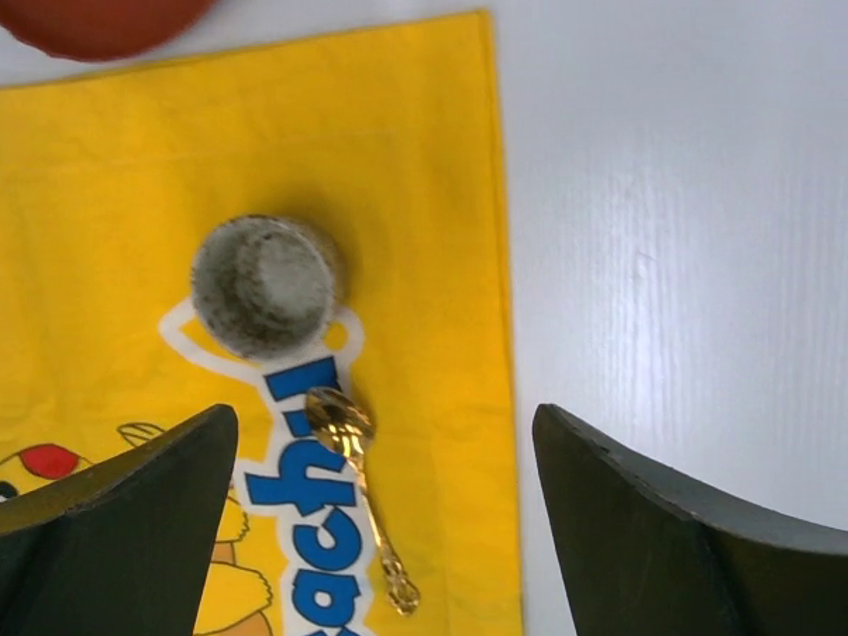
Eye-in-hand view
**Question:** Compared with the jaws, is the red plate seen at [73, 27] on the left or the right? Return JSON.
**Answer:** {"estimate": "left"}

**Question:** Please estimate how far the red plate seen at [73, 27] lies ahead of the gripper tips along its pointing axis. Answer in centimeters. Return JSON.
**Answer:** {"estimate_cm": 21.5}

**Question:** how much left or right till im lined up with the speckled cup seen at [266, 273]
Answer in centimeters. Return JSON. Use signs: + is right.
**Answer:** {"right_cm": -6.5}

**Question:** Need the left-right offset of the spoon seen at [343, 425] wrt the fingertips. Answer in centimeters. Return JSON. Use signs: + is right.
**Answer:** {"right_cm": -2.5}

